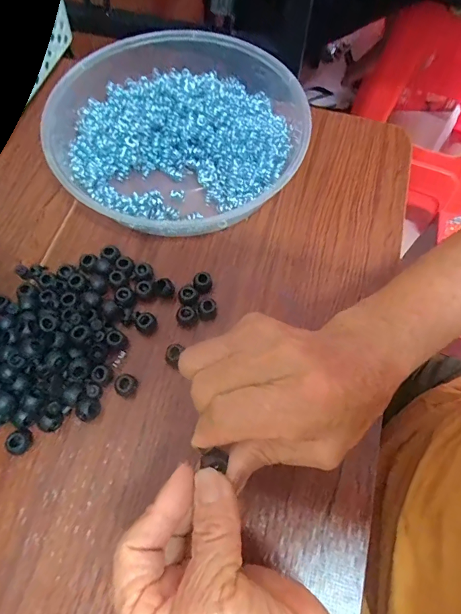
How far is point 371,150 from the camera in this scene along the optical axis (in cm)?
36.7

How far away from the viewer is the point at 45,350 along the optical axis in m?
0.261

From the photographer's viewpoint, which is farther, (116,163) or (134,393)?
(116,163)

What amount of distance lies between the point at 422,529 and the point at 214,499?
0.157m

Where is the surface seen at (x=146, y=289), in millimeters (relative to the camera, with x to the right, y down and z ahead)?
(-65, -13, 296)

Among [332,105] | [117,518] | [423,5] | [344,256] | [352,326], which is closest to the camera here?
[352,326]

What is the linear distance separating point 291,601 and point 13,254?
30.9 centimetres

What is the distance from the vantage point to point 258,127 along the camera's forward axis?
33.4 centimetres

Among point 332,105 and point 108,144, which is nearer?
point 108,144

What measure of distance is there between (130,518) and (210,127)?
0.312 meters

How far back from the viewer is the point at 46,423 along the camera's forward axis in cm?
25.3

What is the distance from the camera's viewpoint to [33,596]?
0.230m

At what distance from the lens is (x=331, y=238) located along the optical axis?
13.10 inches

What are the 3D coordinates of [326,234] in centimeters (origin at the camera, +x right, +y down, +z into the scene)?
(8.3, -6.3, 33.4)

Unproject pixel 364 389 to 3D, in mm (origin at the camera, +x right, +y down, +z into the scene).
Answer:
(63, 39, 180)

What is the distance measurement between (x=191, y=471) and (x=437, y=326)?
158mm

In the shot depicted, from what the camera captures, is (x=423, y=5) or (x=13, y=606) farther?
(x=423, y=5)

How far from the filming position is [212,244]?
12.94 inches

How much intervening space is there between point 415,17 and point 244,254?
1.982 ft

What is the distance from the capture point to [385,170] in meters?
0.364

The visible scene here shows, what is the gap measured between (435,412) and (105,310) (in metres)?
0.288

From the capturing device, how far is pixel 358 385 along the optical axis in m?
0.179

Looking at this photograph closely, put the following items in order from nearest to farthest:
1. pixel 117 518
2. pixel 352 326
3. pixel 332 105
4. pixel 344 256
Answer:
pixel 352 326 → pixel 117 518 → pixel 344 256 → pixel 332 105
